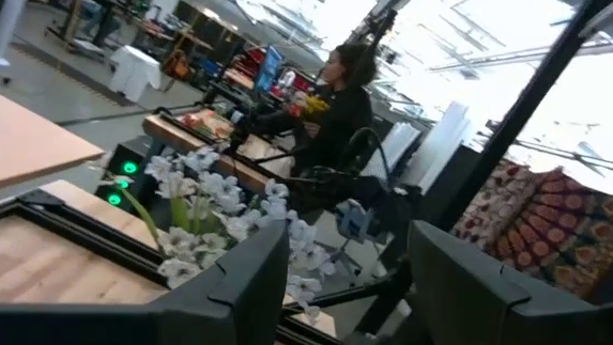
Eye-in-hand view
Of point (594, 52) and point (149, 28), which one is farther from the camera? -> point (149, 28)
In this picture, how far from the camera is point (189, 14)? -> 16.9ft
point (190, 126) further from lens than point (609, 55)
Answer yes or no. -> no
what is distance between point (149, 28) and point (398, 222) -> 18.7ft
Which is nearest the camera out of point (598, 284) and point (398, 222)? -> point (398, 222)
